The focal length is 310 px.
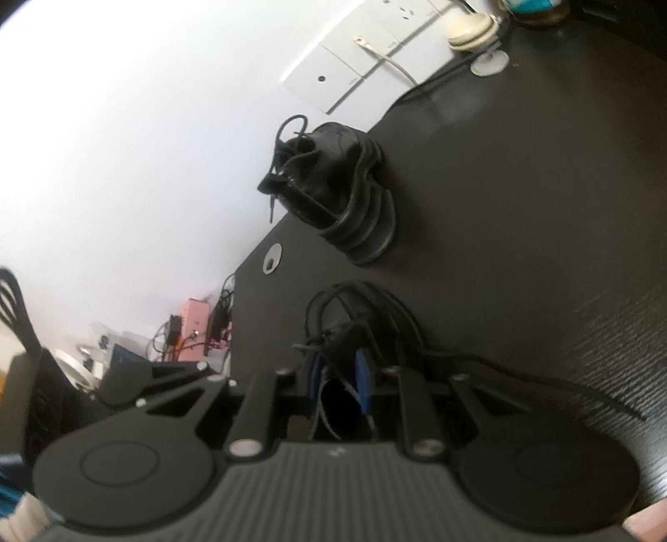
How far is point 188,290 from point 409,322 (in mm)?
646

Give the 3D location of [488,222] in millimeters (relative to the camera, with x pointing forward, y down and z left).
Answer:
(245, -54, -134)

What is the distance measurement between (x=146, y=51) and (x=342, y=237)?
16.74 inches

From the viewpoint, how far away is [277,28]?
0.321 meters

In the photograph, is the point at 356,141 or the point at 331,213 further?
the point at 356,141

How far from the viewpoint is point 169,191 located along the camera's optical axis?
0.510 m

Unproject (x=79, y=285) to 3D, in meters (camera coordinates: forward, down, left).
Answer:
(0.660, 0.004, 0.735)

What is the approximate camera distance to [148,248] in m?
0.608

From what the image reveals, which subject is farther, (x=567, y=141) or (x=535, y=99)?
(x=535, y=99)

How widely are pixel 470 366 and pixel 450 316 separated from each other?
0.158 ft

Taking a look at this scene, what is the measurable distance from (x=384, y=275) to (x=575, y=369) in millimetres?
211

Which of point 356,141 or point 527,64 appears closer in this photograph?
point 527,64

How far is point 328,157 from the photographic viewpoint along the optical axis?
304 millimetres

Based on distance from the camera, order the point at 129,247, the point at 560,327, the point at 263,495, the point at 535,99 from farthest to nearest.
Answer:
the point at 129,247 → the point at 535,99 → the point at 560,327 → the point at 263,495

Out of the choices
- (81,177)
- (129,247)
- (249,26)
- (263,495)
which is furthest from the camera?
(129,247)

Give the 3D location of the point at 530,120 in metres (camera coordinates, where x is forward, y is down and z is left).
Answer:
(0.232, -0.164, -0.195)

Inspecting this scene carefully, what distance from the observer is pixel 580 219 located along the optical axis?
0.582 ft

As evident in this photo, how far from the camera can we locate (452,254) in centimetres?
26.5

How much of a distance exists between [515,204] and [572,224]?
0.058 m

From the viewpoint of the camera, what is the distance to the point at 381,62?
14.79 inches

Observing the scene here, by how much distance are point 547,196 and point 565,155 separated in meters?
0.047

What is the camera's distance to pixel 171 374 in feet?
0.587

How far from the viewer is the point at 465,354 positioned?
222 mm
